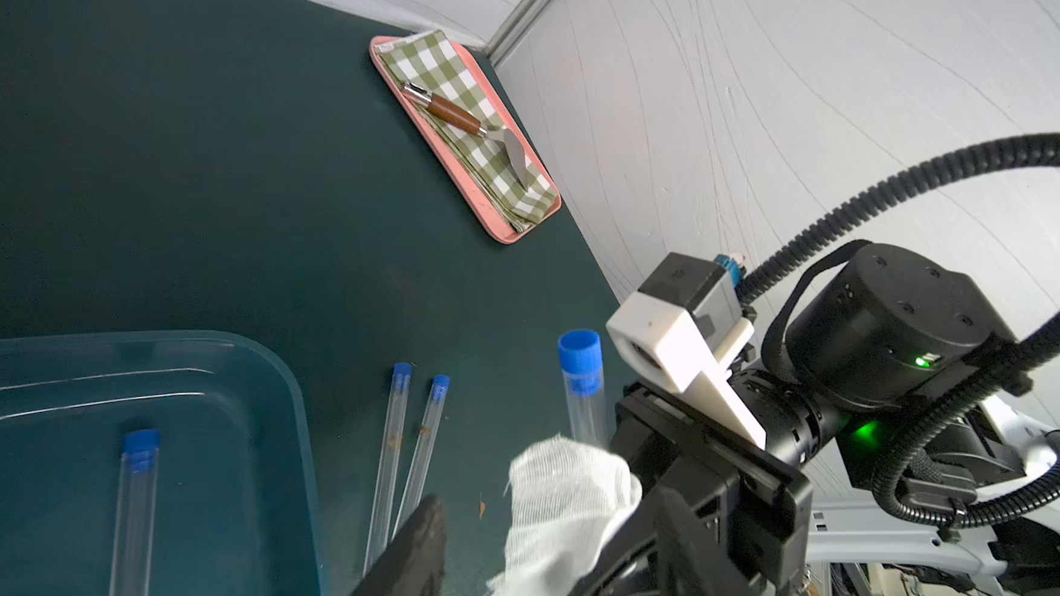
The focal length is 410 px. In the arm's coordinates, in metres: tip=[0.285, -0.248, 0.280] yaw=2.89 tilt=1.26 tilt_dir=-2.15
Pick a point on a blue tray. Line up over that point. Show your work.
Blue tray: pixel (66, 392)
Where the gripper would land: (236, 584)
Offset right in the image ~ -0.114 m
Offset up in the image ~ 0.076 m
Image right, in the arm's axes = (cos(yaw), sin(yaw)) = (cos(2.89), sin(2.89)) = (-0.969, 0.249)
Image up, in the arm's axes = (-sin(yaw), cos(yaw)) = (-0.249, -0.969)
Move = offset right * image right + offset up * image up = -0.114 * (-0.969, 0.249) + 0.076 * (-0.249, -0.969) = (0.092, -0.102) m
Target = tip + move = (0.285, -0.248) + (0.092, -0.102) = (0.377, -0.350) m
Distance to move = sqrt(0.092**2 + (-0.102)**2) = 0.137 m
Lined up already (within 0.02 m)? 0.137 >= 0.02, so no
